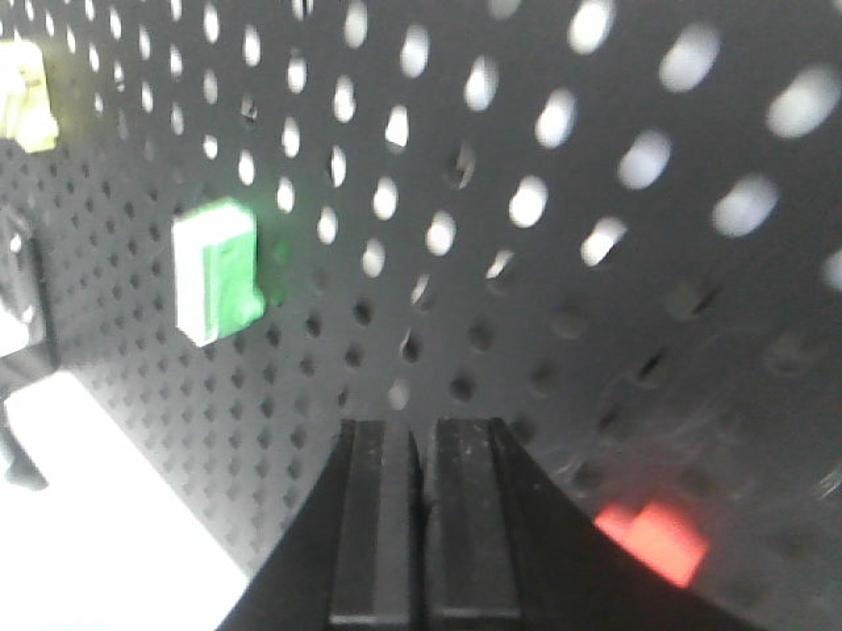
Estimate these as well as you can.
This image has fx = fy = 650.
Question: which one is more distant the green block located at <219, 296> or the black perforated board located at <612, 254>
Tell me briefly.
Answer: The green block is further.

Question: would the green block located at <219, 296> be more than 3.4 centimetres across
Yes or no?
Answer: no

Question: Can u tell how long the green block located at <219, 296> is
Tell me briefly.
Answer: It comes to about 4.1 centimetres.

